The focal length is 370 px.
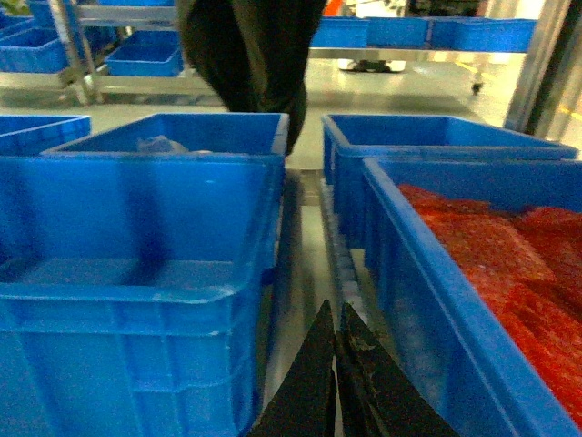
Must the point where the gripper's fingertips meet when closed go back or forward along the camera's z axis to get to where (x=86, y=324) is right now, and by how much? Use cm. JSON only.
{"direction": "forward", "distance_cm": 11.9}

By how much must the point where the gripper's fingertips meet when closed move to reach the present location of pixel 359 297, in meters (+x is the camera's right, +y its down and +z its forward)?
(0.081, 0.077, 0.412)

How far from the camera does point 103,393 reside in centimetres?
24.6

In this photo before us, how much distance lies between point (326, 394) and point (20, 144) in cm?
88.7

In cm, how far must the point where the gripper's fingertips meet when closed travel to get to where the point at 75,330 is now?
18.9

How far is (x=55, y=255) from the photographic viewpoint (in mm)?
560

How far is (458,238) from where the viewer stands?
1.404 feet

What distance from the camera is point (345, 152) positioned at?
21.69 inches

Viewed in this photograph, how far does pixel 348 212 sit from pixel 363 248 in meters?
0.07

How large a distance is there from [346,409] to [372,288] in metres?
0.48

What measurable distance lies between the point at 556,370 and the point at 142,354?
0.27 metres

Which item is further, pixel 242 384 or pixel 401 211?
pixel 401 211

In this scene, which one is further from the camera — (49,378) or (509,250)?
(509,250)

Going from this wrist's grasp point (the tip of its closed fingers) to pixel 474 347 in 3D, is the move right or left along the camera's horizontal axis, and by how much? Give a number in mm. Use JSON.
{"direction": "right", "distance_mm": 81}

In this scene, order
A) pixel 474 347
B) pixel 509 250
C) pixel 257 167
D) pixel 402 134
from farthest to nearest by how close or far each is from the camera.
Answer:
pixel 402 134
pixel 257 167
pixel 509 250
pixel 474 347

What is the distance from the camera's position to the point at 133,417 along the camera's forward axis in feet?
0.84

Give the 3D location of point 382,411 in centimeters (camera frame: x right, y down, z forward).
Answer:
(1.6, 3.3, 6.5)

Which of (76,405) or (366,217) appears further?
(366,217)

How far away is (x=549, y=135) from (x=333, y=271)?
677mm

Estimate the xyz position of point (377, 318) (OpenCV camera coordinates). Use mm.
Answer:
(109, 122, 485)

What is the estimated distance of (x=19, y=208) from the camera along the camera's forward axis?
530 millimetres

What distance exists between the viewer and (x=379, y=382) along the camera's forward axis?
0.07 m

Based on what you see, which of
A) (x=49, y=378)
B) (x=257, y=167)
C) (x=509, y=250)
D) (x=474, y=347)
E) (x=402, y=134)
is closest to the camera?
(x=474, y=347)

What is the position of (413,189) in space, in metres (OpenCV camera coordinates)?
(0.167, -0.052, 0.517)

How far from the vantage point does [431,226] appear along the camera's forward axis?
0.45 m

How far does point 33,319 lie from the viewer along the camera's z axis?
0.22 meters

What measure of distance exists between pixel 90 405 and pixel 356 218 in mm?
441
